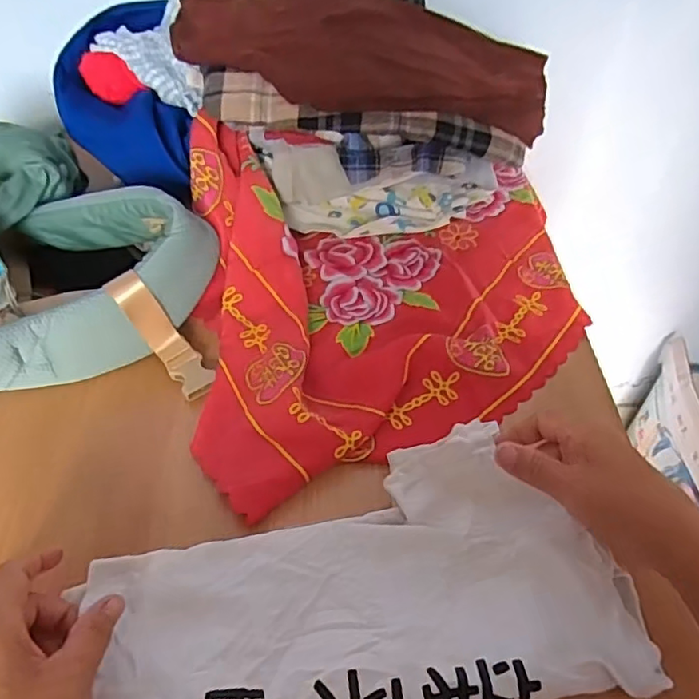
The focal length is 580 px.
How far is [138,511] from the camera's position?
16.54 inches

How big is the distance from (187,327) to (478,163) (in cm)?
35.9

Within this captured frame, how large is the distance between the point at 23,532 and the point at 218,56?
46.1 cm

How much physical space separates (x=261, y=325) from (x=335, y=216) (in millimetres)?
196

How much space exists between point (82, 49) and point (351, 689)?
2.209 ft

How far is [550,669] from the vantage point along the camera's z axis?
12.64 inches

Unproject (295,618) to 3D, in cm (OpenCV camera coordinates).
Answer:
(-3.3, 16.3, 34.3)

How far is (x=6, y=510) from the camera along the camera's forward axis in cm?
41.7

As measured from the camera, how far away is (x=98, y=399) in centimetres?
48.8

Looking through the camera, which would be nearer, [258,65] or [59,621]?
[59,621]

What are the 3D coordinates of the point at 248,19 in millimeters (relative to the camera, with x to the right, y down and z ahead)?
(-103, -332, 608)

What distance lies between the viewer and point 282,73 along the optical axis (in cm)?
56.6

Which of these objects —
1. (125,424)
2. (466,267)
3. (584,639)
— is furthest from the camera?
(466,267)

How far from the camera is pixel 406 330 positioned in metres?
0.545

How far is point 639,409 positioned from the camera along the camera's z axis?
4.185 feet

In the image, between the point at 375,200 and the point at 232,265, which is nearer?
the point at 232,265

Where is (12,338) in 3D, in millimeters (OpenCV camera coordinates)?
(-259, -8, 443)

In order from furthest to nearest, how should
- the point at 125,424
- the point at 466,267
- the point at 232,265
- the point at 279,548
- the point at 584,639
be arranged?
the point at 466,267
the point at 232,265
the point at 125,424
the point at 279,548
the point at 584,639

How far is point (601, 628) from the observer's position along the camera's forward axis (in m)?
0.337

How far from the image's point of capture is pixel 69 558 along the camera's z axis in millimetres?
385

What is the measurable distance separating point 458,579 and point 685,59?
96.7cm

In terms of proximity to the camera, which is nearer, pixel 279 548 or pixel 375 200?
pixel 279 548

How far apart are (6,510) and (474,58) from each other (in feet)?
2.072
